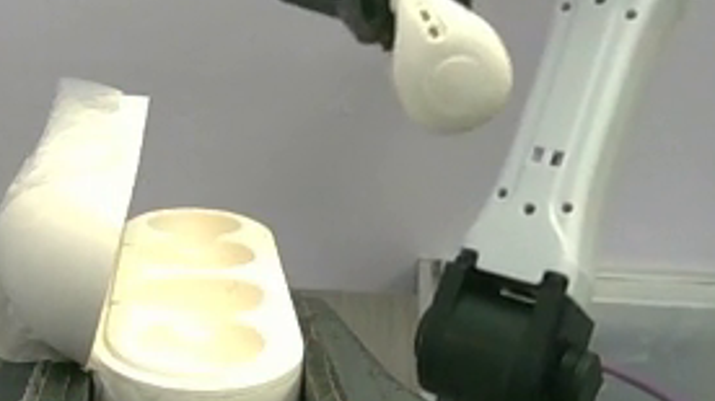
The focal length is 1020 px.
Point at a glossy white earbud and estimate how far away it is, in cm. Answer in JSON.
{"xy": [454, 76], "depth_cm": 14.2}
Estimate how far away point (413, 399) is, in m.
0.10
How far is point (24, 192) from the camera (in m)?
0.11
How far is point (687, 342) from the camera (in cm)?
73.9
